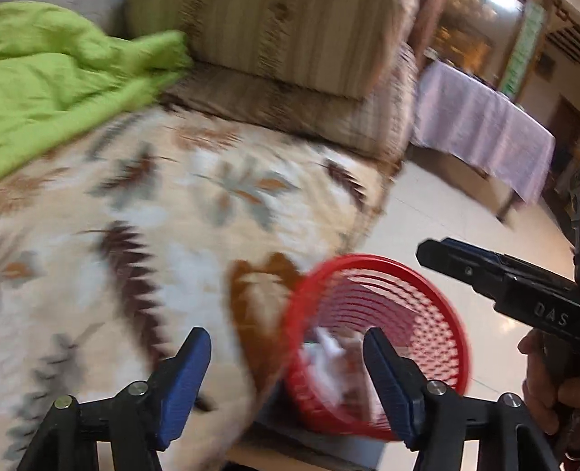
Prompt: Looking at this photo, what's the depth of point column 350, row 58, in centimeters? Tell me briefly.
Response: From the lens, point column 350, row 58 is about 43.2 centimeters away.

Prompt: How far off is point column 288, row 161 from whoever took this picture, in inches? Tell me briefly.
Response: In camera coordinates, point column 288, row 161 has a depth of 17.9 inches.

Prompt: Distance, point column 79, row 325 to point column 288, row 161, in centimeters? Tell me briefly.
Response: The 3D distance between point column 79, row 325 and point column 288, row 161 comes to 38.4 centimeters.

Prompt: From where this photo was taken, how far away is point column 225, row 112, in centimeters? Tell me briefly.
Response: The distance from the camera to point column 225, row 112 is 57.0 centimeters.

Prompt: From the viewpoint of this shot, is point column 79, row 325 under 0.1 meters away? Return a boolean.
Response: false

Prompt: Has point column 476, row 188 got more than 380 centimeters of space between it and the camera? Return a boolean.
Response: false

